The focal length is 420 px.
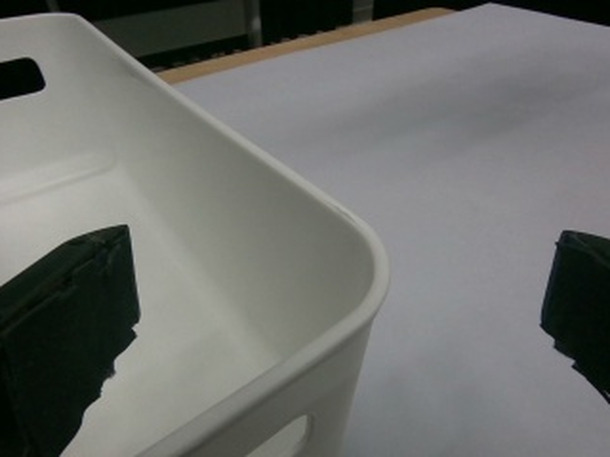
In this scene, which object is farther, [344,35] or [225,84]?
[344,35]

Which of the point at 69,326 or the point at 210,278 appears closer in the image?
the point at 69,326

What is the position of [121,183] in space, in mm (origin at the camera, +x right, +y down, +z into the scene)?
(-122, -30, 272)

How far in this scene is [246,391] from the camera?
6.5 cm

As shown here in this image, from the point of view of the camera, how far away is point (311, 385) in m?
0.076

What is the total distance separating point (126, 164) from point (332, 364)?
0.772ft

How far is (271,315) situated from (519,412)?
104mm

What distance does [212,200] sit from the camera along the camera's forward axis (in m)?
0.161

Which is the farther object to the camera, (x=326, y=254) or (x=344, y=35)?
(x=344, y=35)

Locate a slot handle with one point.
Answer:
(4, 79)

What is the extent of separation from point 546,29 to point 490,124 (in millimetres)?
300

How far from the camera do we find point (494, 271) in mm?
215

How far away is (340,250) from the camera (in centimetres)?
10.1

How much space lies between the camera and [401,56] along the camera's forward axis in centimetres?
46.4

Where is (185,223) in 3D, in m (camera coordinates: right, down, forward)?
(-0.060, -0.002, 0.206)

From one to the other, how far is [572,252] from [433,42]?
19.49 inches

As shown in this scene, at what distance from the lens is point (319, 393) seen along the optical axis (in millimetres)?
81

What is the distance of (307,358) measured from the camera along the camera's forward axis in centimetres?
7.0
